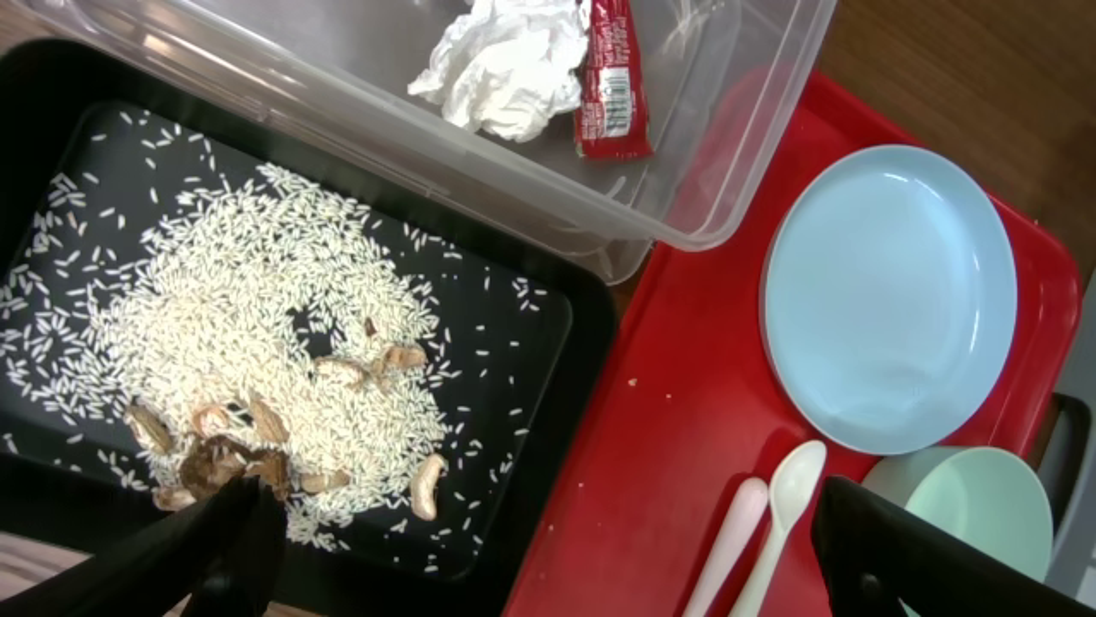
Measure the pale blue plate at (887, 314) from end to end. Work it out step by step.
Real span: about 18.8 cm
Edges: (889, 146), (889, 453)
Span in the image = 453 - 146 = 307 px
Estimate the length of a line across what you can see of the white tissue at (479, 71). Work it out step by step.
Real span: about 6.9 cm
Edges: (423, 71), (572, 71)
Span in the image = 572 - 423 = 149 px
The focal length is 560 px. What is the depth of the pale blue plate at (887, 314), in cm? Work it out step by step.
Depth = focal length * real span / span in the image = 560 * 18.8 / 307 = 34.3 cm
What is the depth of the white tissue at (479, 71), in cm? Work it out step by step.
Depth = focal length * real span / span in the image = 560 * 6.9 / 149 = 25.9 cm
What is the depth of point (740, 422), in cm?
33.0
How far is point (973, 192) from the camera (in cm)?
34.5
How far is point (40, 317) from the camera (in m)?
0.243
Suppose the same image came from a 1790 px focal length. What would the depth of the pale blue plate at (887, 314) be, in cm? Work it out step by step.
Depth = focal length * real span / span in the image = 1790 * 18.8 / 307 = 109.6 cm
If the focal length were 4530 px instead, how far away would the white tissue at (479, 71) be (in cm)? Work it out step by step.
Depth = focal length * real span / span in the image = 4530 * 6.9 / 149 = 209.8 cm
